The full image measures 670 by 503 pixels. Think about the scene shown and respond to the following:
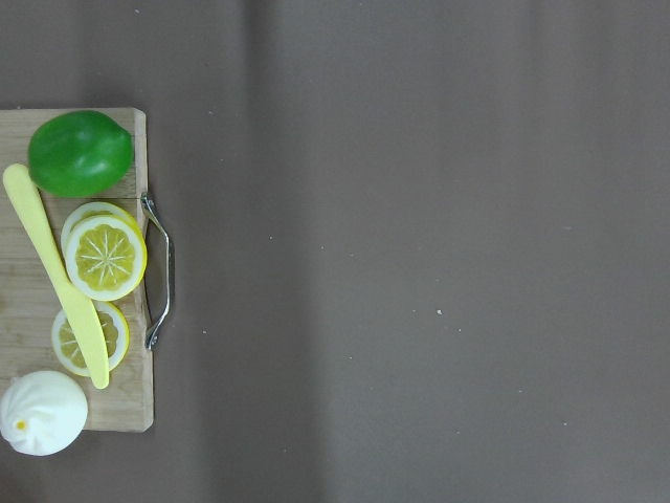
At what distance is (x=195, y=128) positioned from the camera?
1.178 feet

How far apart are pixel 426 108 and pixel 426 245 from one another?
0.098 metres

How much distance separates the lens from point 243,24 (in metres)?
0.351

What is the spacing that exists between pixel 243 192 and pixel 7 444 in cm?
28.0

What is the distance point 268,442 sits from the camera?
0.371 m

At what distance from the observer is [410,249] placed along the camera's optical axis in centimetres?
35.4

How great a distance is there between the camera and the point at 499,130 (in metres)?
0.343

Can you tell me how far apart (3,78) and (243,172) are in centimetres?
19.9

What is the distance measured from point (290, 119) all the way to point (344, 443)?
0.805ft

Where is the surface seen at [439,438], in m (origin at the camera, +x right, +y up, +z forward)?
(0.077, -0.141, 0.362)

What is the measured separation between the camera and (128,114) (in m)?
0.348

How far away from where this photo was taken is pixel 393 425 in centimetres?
36.4

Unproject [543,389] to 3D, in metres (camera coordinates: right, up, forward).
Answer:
(0.152, -0.102, 0.354)

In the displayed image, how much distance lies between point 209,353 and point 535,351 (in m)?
0.242

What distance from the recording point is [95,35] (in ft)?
1.179

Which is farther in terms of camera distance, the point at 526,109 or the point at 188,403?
the point at 188,403

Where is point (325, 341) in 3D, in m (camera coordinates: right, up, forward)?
(-0.008, -0.068, 0.363)

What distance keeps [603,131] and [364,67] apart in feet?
0.569

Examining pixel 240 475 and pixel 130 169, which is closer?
pixel 130 169

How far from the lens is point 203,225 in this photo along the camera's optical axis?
1.192ft
